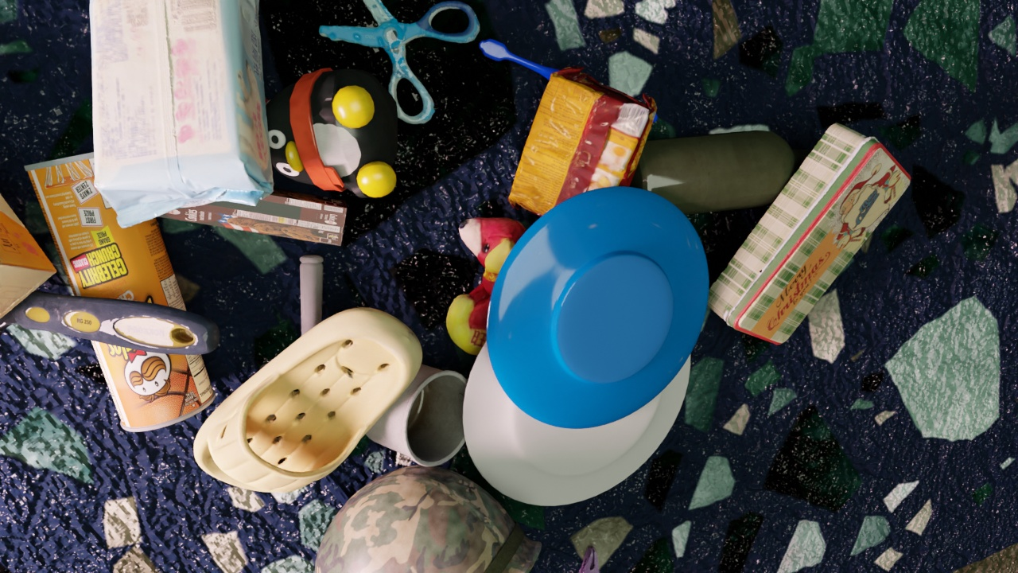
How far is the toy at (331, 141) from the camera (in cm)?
57.9
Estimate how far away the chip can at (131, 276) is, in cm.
58.0
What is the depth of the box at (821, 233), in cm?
68.9
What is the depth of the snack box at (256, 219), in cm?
60.0
